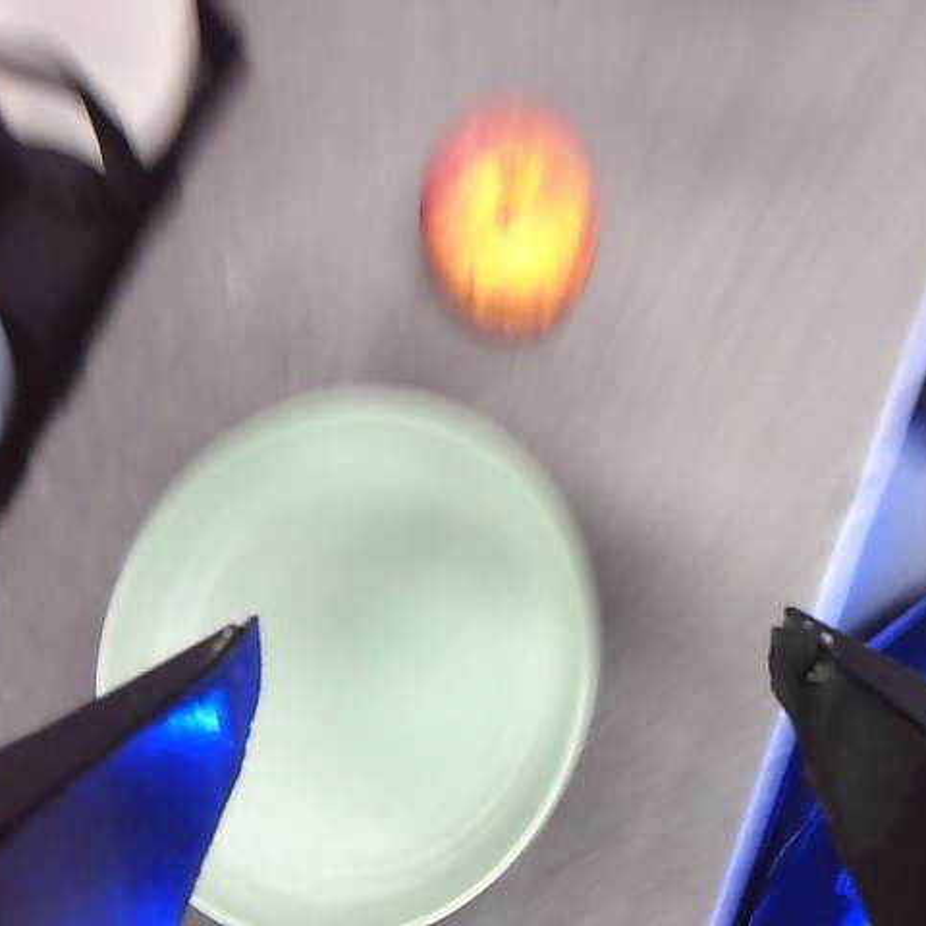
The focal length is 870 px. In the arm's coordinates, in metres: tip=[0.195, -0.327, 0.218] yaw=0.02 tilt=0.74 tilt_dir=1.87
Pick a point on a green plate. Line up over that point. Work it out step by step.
Green plate: at (402, 550)
Where the gripper would land: (664, 726)
Error right in the picture ≈ -0.104 m
Error up in the picture ≈ 0.071 m
Picture right, in the arm's axes = (cos(yaw), sin(yaw)) = (cos(0.02), sin(0.02)) = (1.000, 0.020)
Picture up, in the arm's axes = (-sin(yaw), cos(yaw)) = (-0.020, 1.000)
Move = error right · picture right + error up · picture up = -0.104 · (1.000, 0.020) + 0.071 · (-0.020, 1.000) = (-0.105, 0.069) m
New position = tip + move = (0.195, -0.327) + (-0.105, 0.069) = (0.090, -0.258) m
Length of the move = √((-0.105)² + 0.069²) = 0.126 m
Lined up before the move (within 0.02 m)? 0.126 ≥ 0.02, so no
